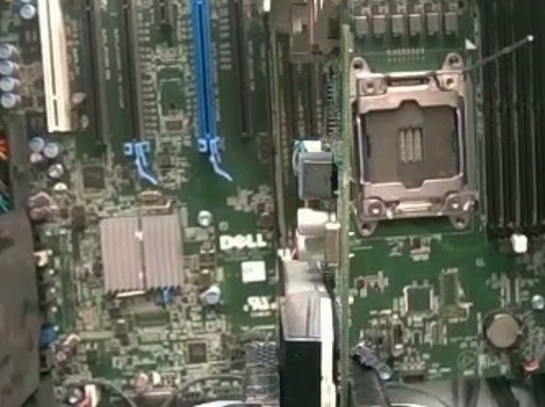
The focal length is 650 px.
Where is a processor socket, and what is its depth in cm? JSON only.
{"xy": [414, 146], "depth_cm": 37.3}
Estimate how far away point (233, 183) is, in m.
0.371
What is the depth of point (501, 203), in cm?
37.7
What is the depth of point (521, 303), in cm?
38.5
